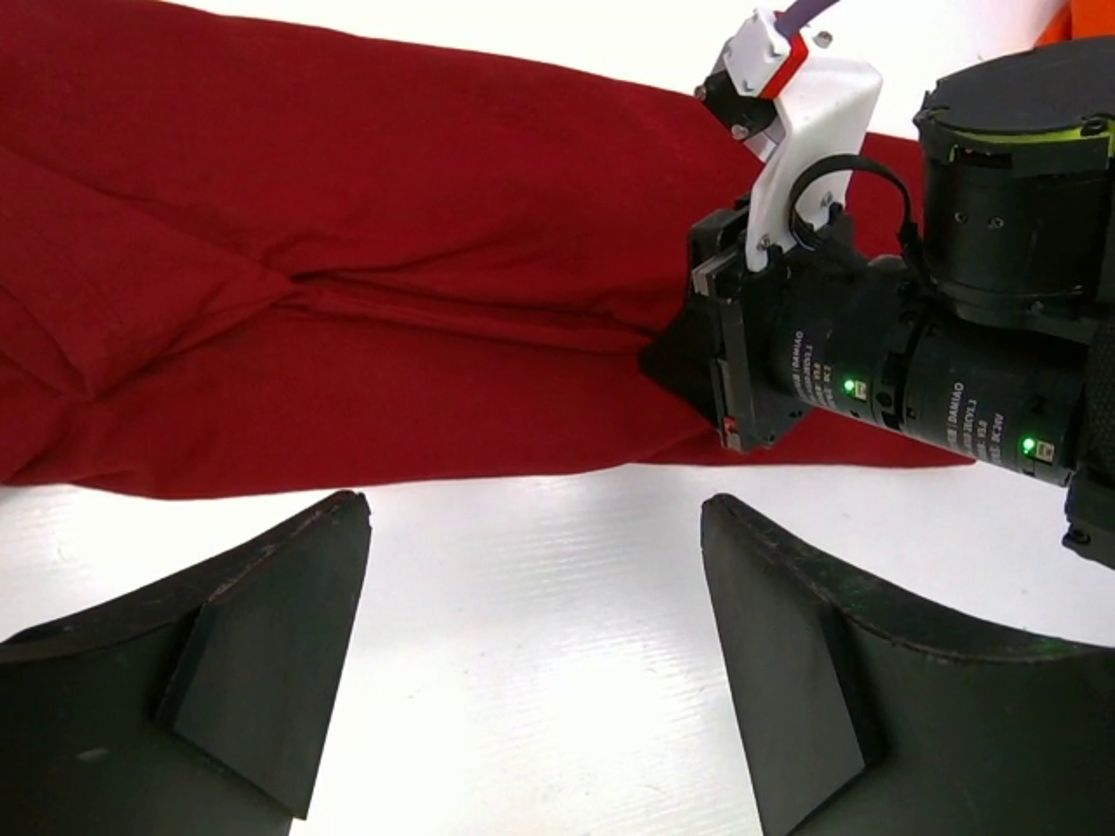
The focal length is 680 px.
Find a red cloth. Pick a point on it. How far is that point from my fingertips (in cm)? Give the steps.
Where the fingertips would meet: pixel (535, 502), depth ≈ 14.9 cm
Red cloth: pixel (307, 256), depth ≈ 32.3 cm
Forward = object depth − fingertip depth = 32.3 − 14.9 = 17.4 cm
Right of the fingertips ≈ -11.6 cm
Down from the fingertips ≈ -9.8 cm
Straight-line distance = √(forward² + right² + down²) = √(17.4² + (-11.6)² + (-9.8)²) = 23.1 cm
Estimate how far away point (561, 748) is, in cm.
34.5
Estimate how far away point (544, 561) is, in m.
0.350
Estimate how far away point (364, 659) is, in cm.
32.4
